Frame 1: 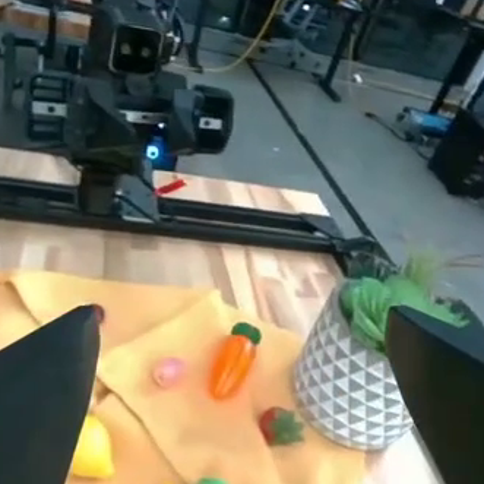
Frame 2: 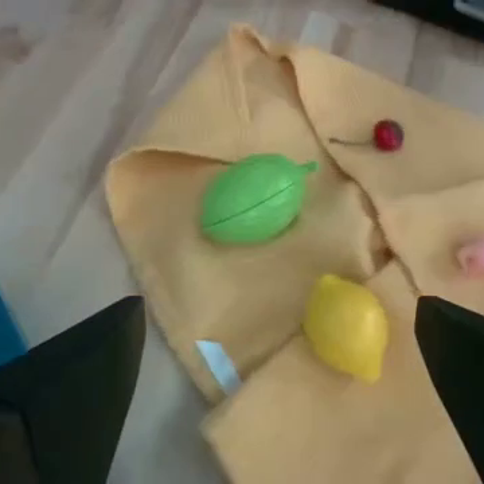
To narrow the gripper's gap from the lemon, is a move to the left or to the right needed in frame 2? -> right
